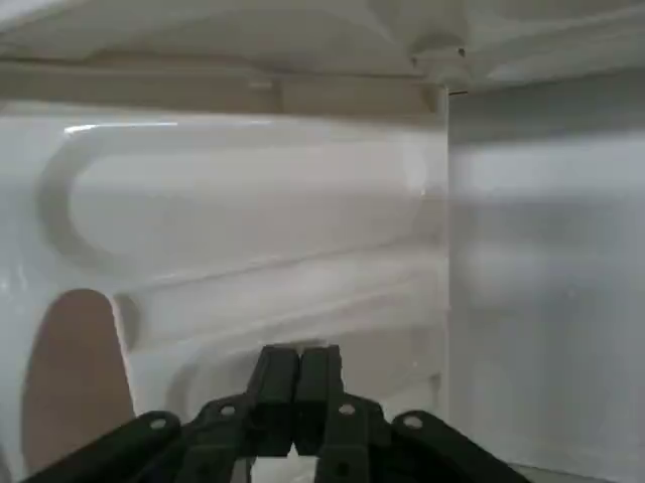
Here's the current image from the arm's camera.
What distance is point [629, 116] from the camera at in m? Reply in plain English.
Roughly 0.195 metres.
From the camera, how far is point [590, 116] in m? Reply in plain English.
That's 0.201 metres.
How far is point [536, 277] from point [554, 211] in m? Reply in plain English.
They're about 0.039 metres apart.
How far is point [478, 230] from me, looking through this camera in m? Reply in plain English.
It's about 0.231 metres away.
